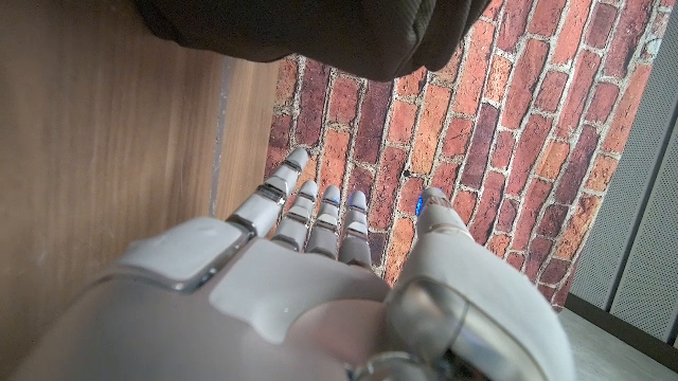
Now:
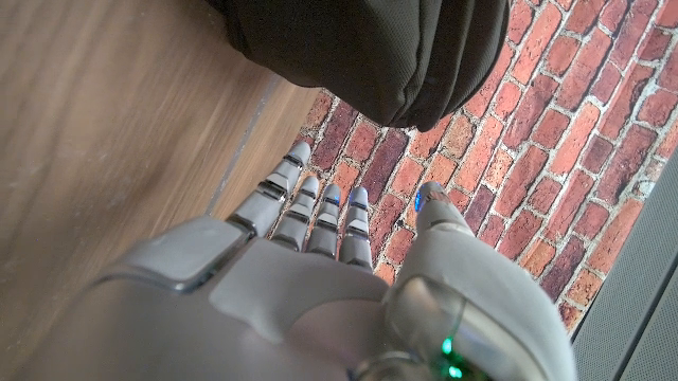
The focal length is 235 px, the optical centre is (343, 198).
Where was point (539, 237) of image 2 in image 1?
[552, 138]
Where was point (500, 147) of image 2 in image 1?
[495, 53]
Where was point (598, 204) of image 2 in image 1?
[607, 83]
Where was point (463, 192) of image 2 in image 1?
[464, 118]
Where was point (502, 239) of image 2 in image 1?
[515, 154]
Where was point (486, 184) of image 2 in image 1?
[488, 101]
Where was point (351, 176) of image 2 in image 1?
[342, 142]
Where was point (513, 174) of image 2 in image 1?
[514, 79]
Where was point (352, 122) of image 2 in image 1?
[326, 81]
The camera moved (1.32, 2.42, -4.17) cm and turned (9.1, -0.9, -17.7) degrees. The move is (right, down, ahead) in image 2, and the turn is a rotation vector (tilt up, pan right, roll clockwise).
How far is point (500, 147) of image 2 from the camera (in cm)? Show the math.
Same point in image 1: (495, 53)
Lens distortion: small, but non-square pixels can throw off triangulation
Depth ≈ 60.1 cm
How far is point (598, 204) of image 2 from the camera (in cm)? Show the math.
Same point in image 1: (607, 83)
Lens distortion: small, but non-square pixels can throw off triangulation
Depth ≈ 60.7 cm
